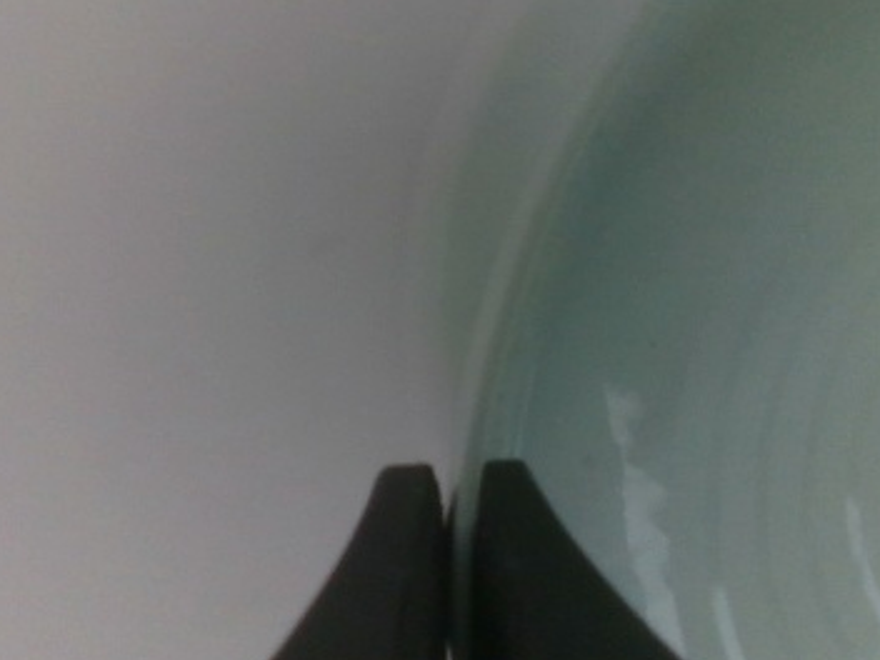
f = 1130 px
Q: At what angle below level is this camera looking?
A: 80°.
